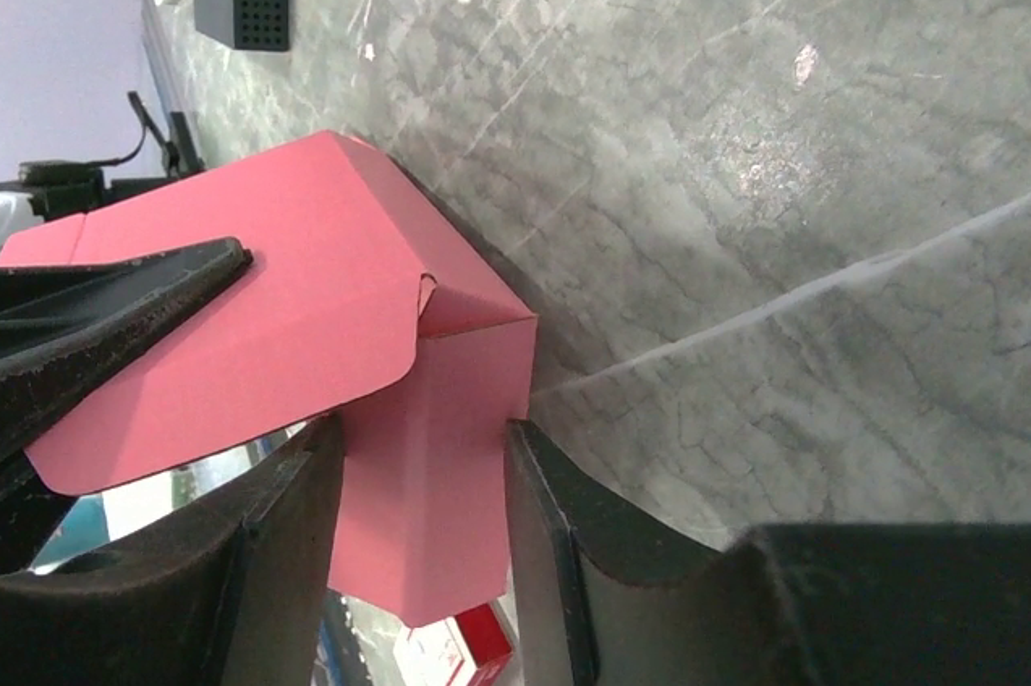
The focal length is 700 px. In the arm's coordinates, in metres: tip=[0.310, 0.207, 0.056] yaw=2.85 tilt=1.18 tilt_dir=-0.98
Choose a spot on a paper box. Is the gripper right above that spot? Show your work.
Paper box: pixel (369, 324)
Where the gripper would land: (424, 434)
Offset right in the image ~ 0.008 m (as if seen from straight overhead; perspective puts the point's pixel left of the landing spot)
Offset up in the image ~ 0.026 m
Image right, in the arm's axes = (cos(yaw), sin(yaw)) = (cos(2.85), sin(2.85)) = (-0.958, 0.287)
Image up, in the arm's axes = (-sin(yaw), cos(yaw)) = (-0.287, -0.958)
Move = offset right * image right + offset up * image up = 0.008 * (-0.958, 0.287) + 0.026 * (-0.287, -0.958) = (-0.015, -0.023) m
Target = tip + move = (0.310, 0.207) + (-0.015, -0.023) = (0.295, 0.184) m
Length of the move = sqrt((-0.015)**2 + (-0.023)**2) = 0.027 m
Lined up (within 0.02 m)? 0.027 >= 0.02, so no
